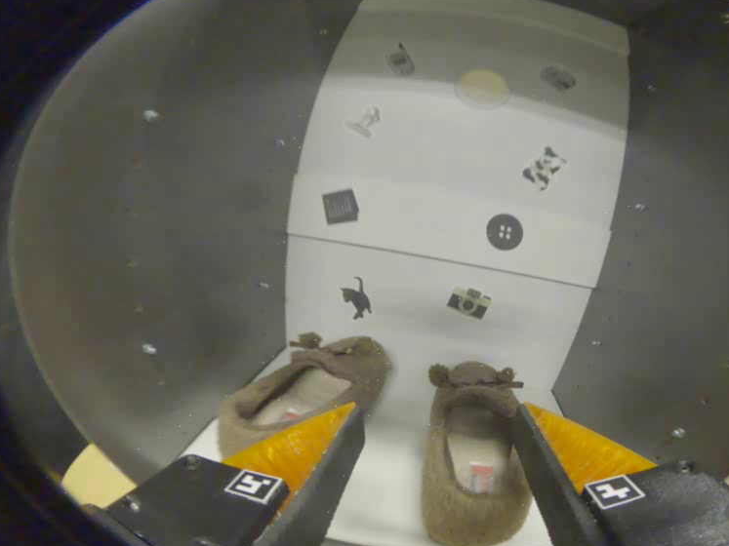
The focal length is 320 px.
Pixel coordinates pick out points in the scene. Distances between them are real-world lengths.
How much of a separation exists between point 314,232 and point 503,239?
211 mm

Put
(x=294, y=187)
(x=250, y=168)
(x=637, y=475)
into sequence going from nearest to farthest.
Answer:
1. (x=637, y=475)
2. (x=250, y=168)
3. (x=294, y=187)

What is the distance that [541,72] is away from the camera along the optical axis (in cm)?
25.3

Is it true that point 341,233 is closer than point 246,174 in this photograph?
No

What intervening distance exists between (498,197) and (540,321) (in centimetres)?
17.0

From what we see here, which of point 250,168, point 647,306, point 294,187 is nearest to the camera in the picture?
point 647,306

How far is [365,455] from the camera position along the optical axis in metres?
0.208

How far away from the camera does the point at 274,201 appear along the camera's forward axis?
31.5 cm

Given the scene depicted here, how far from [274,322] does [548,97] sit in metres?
0.441

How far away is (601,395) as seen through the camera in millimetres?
212

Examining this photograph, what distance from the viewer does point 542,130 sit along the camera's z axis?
27.3 centimetres

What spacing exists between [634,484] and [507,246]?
0.980 ft

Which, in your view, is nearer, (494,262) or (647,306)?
(647,306)

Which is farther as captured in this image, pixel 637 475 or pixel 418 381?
pixel 418 381

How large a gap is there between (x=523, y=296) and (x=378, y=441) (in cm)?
23.3

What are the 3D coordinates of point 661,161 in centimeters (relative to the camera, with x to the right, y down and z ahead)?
(26.1, -12.9, 17.2)

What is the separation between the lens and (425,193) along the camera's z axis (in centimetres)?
32.3

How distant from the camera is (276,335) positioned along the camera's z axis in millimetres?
370

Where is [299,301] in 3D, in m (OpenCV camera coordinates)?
(-0.082, 0.039, 0.382)

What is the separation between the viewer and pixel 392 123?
0.315 metres

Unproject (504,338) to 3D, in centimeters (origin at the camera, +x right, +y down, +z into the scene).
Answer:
(15.9, 8.8, 33.1)

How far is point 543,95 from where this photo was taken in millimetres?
261

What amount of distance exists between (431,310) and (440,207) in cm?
13.2
